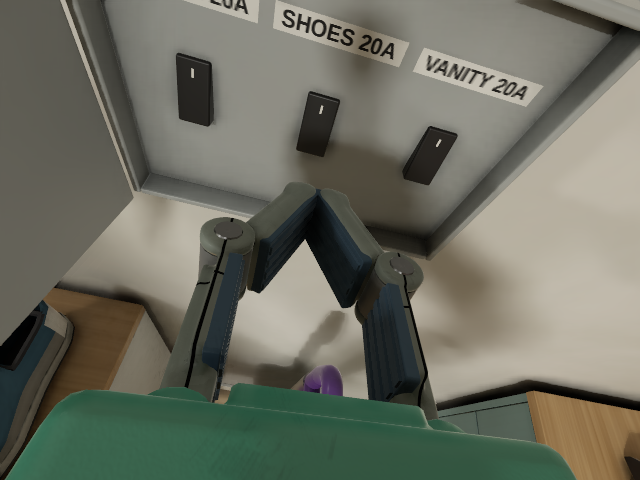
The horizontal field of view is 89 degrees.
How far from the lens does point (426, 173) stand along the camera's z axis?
225 millimetres

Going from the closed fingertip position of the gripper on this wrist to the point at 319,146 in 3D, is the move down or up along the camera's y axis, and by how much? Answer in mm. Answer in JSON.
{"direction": "up", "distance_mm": 55}

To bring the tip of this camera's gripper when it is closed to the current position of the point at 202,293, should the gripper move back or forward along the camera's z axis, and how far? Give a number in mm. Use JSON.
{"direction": "back", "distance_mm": 48}

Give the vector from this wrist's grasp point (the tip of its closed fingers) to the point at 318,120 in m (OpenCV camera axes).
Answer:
(0.003, -0.068, 0.078)

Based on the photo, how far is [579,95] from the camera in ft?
0.542

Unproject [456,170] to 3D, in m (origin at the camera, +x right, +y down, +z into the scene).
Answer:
(0.097, -0.049, 0.231)

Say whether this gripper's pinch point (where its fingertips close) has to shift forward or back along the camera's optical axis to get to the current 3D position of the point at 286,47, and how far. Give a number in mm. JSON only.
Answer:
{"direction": "forward", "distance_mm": 50}

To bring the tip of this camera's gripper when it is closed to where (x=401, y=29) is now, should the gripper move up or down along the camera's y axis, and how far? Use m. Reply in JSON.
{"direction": "up", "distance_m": 0.098}

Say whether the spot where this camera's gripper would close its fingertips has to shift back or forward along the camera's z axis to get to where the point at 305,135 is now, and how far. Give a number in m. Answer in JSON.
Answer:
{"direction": "forward", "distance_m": 0.086}

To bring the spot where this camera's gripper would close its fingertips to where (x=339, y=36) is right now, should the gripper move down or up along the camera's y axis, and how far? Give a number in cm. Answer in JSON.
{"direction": "up", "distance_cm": 9.9}

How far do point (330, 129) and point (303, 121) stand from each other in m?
0.018

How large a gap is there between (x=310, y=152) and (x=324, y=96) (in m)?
0.038

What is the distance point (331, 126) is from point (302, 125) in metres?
0.019

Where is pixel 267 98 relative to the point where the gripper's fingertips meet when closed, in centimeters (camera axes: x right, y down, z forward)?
(-2.9, -8.1, 7.6)

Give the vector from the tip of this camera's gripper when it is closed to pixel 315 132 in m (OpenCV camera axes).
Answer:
(0.001, -0.062, 0.084)

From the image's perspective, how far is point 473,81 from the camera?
0.588ft

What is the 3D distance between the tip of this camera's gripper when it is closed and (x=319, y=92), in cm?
10.7

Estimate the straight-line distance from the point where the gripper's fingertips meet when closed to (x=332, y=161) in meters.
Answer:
0.123

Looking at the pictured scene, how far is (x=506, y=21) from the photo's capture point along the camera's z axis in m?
0.155

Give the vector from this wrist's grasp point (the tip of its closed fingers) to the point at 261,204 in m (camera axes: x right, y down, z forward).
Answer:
(-0.047, -0.023, 0.152)
